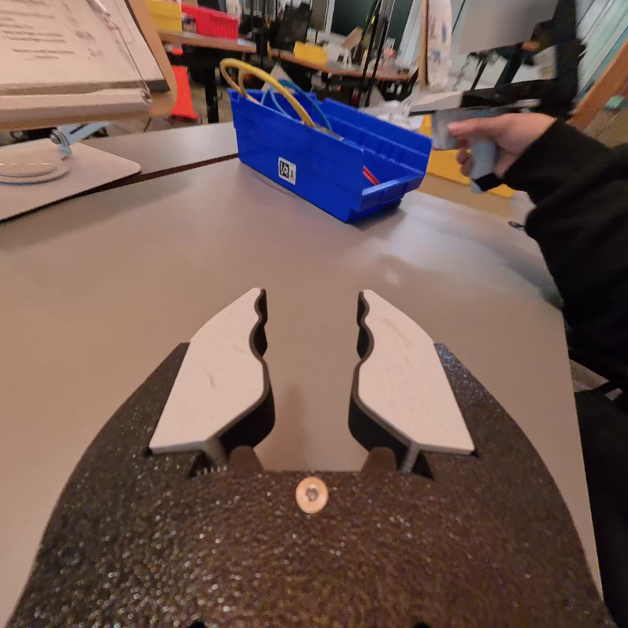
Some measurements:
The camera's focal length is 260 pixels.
**From the camera's point of view, is the bare grey table near (136, 271) or the bin near (319, 159) farther away?**
bin

**How far is it from the bare grey table near (136, 271) over to the spot at pixel (160, 408)? Report lengths in inches.**
9.7

**Find the real distance, not the image one, between the spot at pixel (484, 173) and the bin near (319, 159). Report lengths in inches.**
9.0

